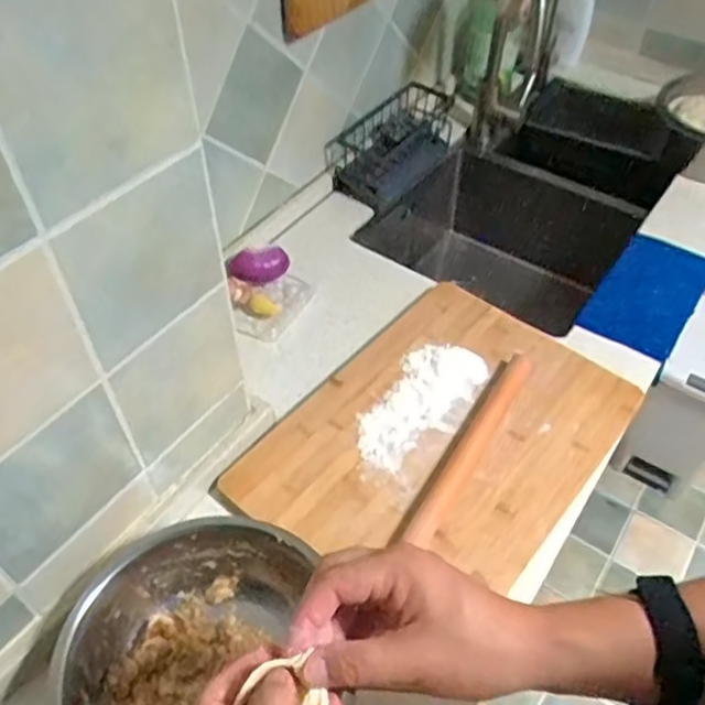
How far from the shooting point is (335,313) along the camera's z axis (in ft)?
3.19

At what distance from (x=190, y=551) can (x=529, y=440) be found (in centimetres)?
40.9

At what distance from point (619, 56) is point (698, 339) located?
0.59 meters

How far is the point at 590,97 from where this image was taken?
146.3 cm

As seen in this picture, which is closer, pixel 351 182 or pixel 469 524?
pixel 469 524

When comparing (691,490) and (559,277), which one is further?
(691,490)

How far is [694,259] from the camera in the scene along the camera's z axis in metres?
1.05

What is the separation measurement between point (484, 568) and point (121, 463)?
0.38m

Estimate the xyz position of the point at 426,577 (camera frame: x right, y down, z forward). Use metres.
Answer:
(0.044, 0.132, 0.397)

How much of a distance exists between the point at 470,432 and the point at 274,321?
1.037ft

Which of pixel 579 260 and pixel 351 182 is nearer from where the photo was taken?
pixel 351 182

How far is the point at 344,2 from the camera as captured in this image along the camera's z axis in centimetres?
97.2

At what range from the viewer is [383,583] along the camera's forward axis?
0.39 metres

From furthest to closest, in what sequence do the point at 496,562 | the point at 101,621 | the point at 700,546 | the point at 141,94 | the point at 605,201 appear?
the point at 700,546 → the point at 605,201 → the point at 496,562 → the point at 101,621 → the point at 141,94

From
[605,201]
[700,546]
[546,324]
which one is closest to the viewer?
[605,201]

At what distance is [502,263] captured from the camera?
1318 mm

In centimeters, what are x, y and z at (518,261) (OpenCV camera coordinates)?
(32.1, -17.6, 130.7)

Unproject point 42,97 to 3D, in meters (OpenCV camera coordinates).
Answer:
(-0.187, -0.154, 0.407)

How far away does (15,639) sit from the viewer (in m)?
0.63

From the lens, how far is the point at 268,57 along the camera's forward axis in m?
0.93

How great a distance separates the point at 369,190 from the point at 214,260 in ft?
2.07

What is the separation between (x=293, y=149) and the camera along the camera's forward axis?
3.492ft

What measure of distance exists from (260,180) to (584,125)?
2.786 feet
